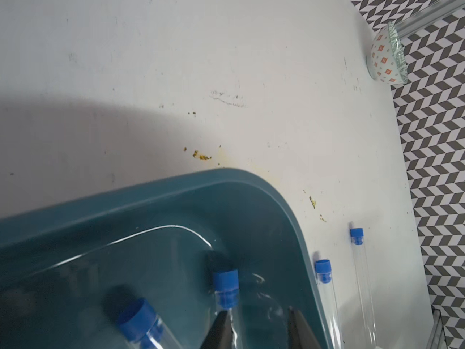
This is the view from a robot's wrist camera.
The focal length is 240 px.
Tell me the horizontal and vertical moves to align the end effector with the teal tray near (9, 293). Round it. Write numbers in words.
nine centimetres left, then one centimetre up

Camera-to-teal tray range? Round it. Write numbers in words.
nine centimetres

